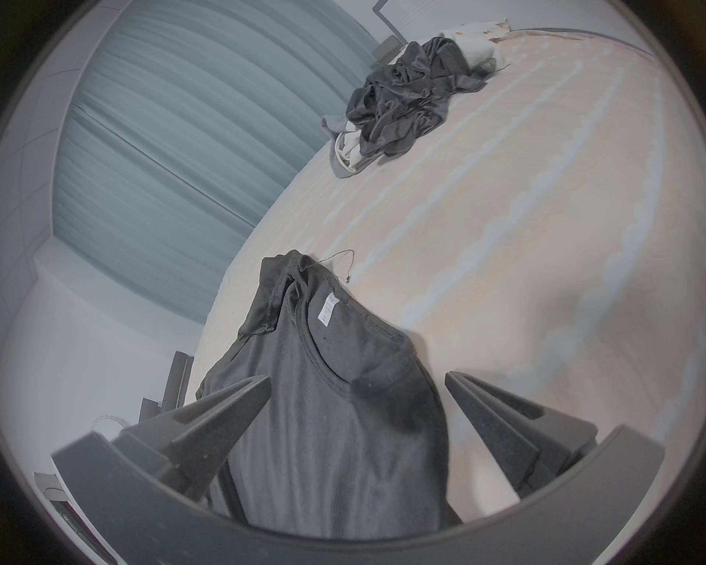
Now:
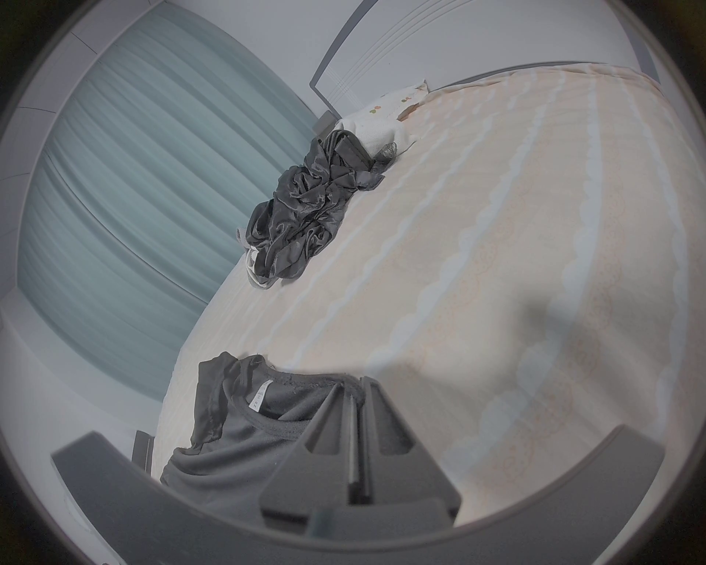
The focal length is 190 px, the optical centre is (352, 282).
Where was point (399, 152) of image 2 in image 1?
[498, 69]
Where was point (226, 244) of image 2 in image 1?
[277, 169]
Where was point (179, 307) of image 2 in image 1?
[227, 231]
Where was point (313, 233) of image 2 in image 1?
[422, 115]
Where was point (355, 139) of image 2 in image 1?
[456, 47]
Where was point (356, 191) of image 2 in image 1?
[456, 93]
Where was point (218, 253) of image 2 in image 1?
[269, 177]
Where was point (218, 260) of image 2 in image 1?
[269, 184]
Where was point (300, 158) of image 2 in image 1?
[359, 83]
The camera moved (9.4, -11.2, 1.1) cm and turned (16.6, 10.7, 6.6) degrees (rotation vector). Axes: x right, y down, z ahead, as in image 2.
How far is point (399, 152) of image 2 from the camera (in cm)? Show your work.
Same point in image 1: (498, 69)
Lens distortion: too large to triangulate
Depth ≈ 32.0 cm
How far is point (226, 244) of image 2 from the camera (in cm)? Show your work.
Same point in image 1: (277, 169)
Lens distortion: too large to triangulate
Depth ≈ 128.1 cm
